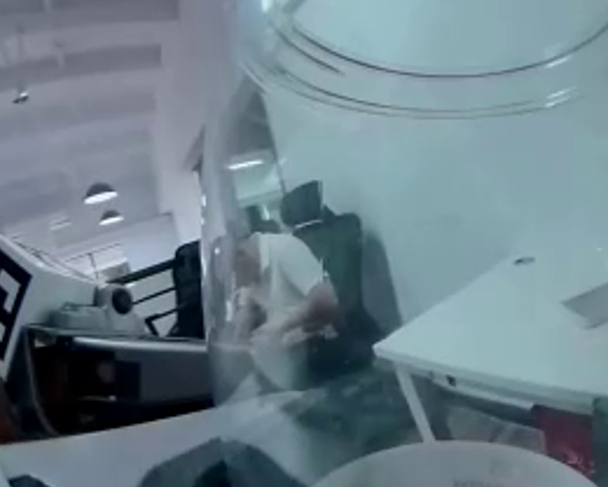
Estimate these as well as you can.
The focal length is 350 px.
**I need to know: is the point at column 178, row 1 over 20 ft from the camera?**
No.

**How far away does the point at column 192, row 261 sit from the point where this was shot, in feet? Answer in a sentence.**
The distance from the camera to the point at column 192, row 261 comes out to 9.6 ft.

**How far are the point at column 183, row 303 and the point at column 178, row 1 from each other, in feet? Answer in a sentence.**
The vector from the point at column 183, row 303 to the point at column 178, row 1 has a length of 9.2 ft.

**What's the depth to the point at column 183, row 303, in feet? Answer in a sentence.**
Looking through the camera, the point at column 183, row 303 is about 9.7 ft away.

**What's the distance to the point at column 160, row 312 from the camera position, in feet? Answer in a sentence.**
As far as I can tell, the point at column 160, row 312 is 9.9 ft from the camera.

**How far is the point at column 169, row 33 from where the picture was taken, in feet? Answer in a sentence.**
As far as I can tell, the point at column 169, row 33 is 12.2 ft from the camera.

